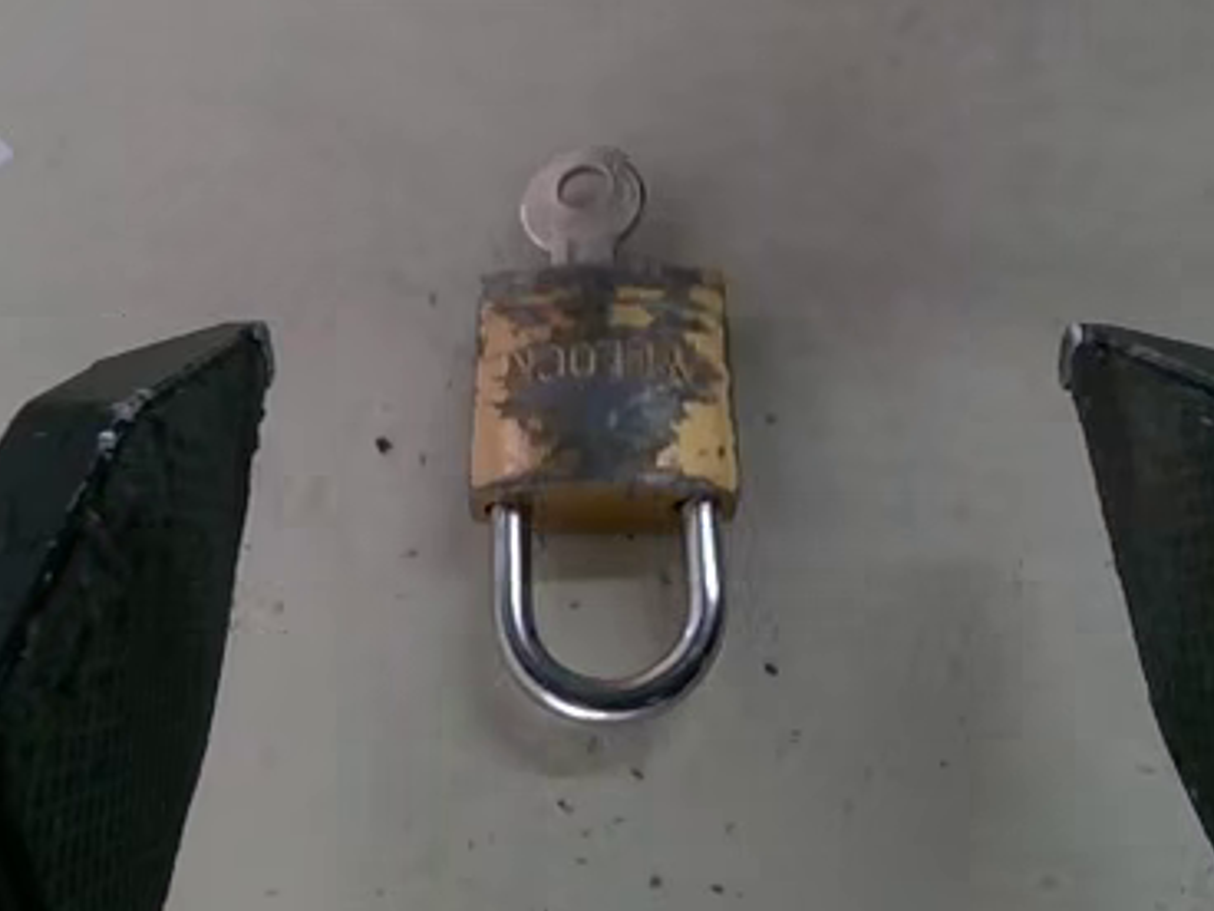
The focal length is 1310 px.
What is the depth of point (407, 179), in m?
0.139
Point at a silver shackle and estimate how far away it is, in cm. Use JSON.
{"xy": [608, 628], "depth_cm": 11.2}
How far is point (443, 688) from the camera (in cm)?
11.0
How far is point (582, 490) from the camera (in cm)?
11.2
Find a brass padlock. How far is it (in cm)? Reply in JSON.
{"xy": [608, 404], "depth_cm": 11.5}
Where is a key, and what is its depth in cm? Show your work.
Position in the image: (582, 196)
Edge pixels: (519, 206), (641, 206)
Size in pixels = 641 - 519 = 122 px
Physical size ≈ 1.3 cm
Distance = focal length · physical size / size in pixels = 1310 · 1.3 / 122 = 14.0 cm
